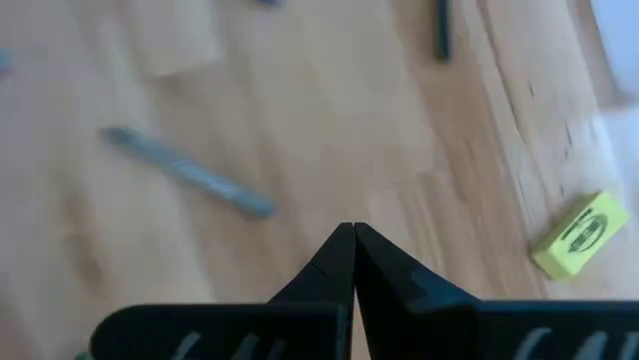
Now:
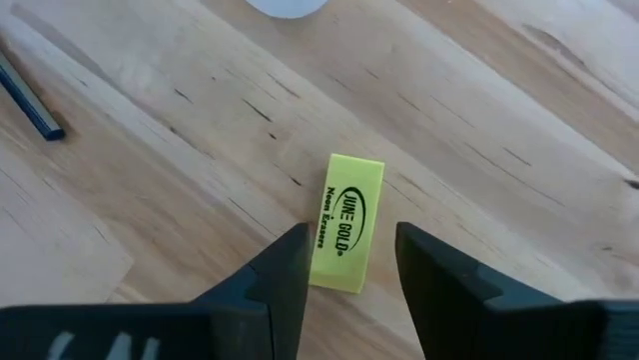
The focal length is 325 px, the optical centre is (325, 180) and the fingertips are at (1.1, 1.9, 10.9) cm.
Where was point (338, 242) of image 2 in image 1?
[573, 243]
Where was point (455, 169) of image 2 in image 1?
out of view
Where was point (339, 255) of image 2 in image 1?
[568, 252]
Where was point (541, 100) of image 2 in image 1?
out of view
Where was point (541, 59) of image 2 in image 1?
out of view
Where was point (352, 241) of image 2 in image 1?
[582, 248]
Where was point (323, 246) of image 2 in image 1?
[564, 240]
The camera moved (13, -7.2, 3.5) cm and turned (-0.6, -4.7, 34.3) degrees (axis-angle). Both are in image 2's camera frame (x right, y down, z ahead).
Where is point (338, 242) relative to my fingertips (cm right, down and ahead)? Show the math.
Match in image 1: (573, 243)
Lens distortion: small
Corrected for the turn = (573, 243) rotated by (0.6, 4.7, -34.3) degrees = (608, 75)
Parallax in x = 608 - 338 = 270 px
Pixels from centre = 608 - 325 = 283 px
Depth = (focal length * move right - pixels from centre * move ahead) / parallax = (325 * 13 - 283 * 3.5) / 270 = (4225 - 990.5) / 270 = 3234.5 / 270 = 12.0 cm
Right of the camera = (x - centre x) * depth / focal length = (338 - 325) * 12.0 / 325 = 0.5 cm
Down from the camera = (y - centre y) * depth / focal length = (242 - 180) * 12.0 / 325 = 2.3 cm
From the fingertips = (right, down, depth) - fingertips = (0.5, 2.3, 12.0) - (1.1, 1.9, 10.9) = (-0.6, 0.4, 1.1) cm
Between the fingers? maybe
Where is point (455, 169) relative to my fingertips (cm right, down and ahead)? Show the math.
Match in image 1: out of view, so can't triangulate
Depth by eye: about 12.1 cm
Right of the camera = (x - centre x) * depth / focal length = (455 - 325) * 12.1 / 325 = 4.8 cm
Down from the camera = (y - centre y) * depth / focal length = (169 - 180) * 12.1 / 325 = -0.4 cm
From the fingertips = (right, down, depth) - fingertips = (4.8, -0.4, 12.1) - (1.1, 1.9, 10.9) = (3.7, -2.3, 1.2) cm
Between the fingers? no
